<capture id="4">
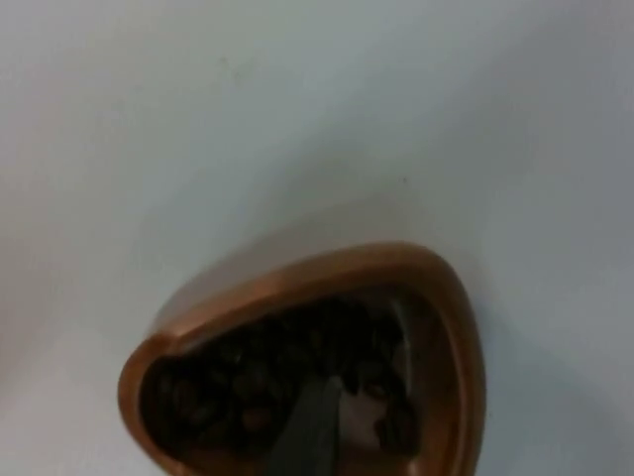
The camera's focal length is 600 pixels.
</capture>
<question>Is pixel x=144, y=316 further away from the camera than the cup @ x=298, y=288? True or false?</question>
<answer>true</answer>
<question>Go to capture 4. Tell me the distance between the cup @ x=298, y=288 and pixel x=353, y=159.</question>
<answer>4.4 cm</answer>
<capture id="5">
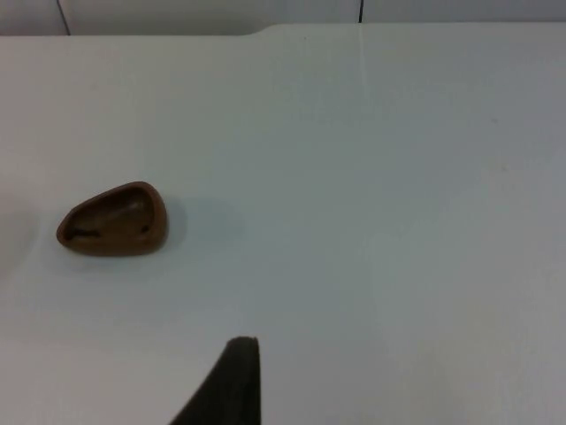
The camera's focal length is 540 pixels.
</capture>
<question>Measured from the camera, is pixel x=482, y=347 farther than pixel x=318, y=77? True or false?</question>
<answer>false</answer>
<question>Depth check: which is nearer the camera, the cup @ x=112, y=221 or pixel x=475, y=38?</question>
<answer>the cup @ x=112, y=221</answer>
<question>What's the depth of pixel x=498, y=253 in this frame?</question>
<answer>47.3 cm</answer>
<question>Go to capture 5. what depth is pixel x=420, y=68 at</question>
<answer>65.5 cm</answer>
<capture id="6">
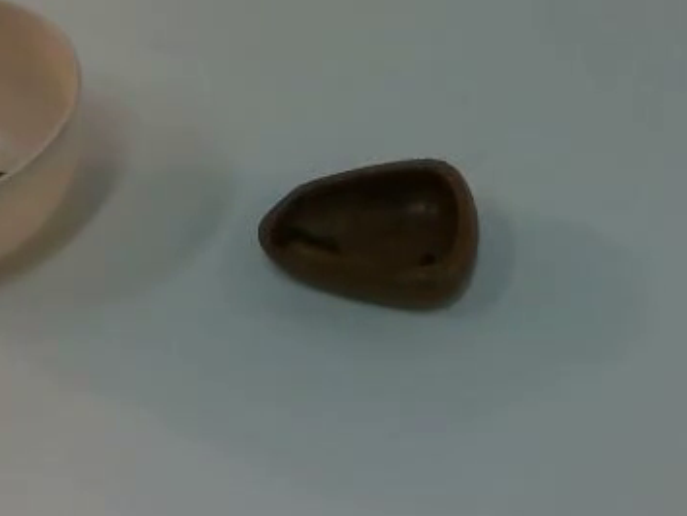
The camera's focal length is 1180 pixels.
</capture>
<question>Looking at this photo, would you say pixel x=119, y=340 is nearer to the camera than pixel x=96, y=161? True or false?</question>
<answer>true</answer>
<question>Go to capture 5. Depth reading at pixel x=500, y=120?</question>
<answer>58.9 cm</answer>
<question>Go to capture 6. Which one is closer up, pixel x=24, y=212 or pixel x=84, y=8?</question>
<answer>pixel x=24, y=212</answer>
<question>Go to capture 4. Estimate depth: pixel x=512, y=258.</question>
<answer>17.6 cm</answer>
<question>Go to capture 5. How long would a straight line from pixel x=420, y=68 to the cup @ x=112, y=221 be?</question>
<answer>40.5 cm</answer>
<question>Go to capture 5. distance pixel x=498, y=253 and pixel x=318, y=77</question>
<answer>30.4 cm</answer>
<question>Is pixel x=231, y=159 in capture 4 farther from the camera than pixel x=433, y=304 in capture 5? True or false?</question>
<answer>false</answer>
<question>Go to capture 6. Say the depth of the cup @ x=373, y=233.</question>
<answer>52.3 cm</answer>
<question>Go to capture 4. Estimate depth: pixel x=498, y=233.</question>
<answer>17.5 cm</answer>
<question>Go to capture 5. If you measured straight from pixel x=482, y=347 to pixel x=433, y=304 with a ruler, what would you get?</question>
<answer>4.9 cm</answer>
